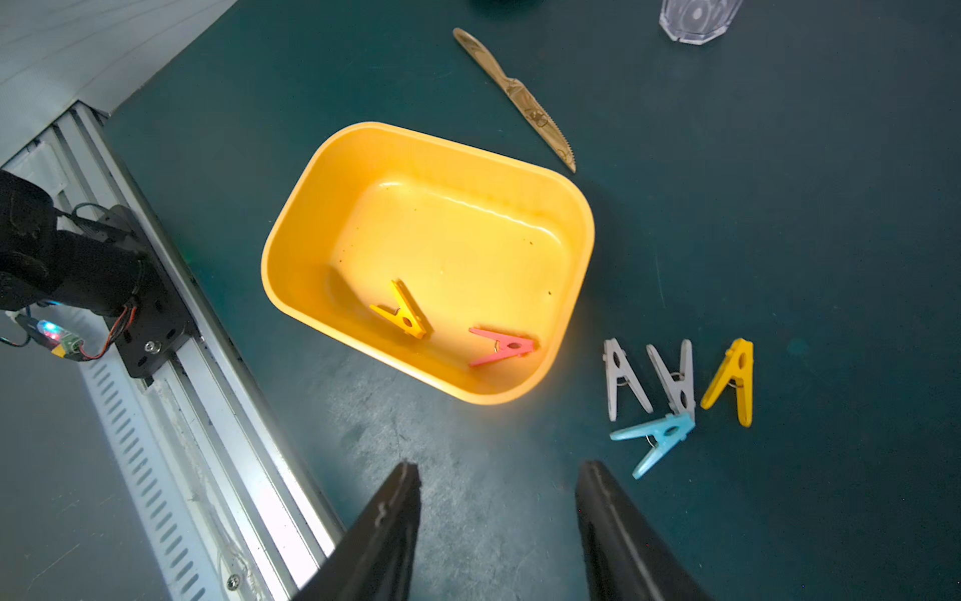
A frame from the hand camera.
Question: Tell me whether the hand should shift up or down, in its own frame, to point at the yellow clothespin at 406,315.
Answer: Shift down.

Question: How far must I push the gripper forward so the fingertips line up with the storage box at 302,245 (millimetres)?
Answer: Still 225 millimetres.

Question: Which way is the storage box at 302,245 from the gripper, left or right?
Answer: Pretty sure it's left.

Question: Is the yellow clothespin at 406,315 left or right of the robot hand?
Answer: For the yellow clothespin at 406,315, it's left.

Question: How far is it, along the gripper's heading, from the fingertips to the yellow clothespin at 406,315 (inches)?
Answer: The yellow clothespin at 406,315 is 8 inches ahead.

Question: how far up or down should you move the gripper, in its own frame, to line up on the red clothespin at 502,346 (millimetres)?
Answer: It's 73 millimetres down.

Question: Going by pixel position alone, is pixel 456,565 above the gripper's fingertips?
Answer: No.

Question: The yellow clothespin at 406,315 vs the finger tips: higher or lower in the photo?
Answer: The yellow clothespin at 406,315 is higher in the photo.

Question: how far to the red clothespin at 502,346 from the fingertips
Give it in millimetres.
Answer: 187 millimetres away.

